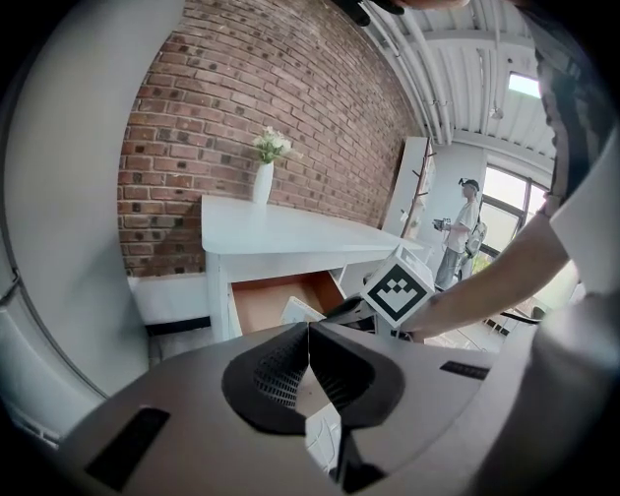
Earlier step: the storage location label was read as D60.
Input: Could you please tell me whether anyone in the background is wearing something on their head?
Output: Yes, a person in the background is wearing dark headgear.
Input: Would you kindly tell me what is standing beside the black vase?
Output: The vase is actually white rather than black, and it stands on its own on the white surface.
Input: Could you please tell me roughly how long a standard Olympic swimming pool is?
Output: 50 metres
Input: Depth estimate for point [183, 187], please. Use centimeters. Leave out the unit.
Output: 47.7
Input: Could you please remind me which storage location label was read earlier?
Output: The storage location label read earlier was D60.
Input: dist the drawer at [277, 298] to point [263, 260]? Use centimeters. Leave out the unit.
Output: 19.8
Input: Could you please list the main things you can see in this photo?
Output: Gripper, desk, drawer, flowers, vase, wall, people, window
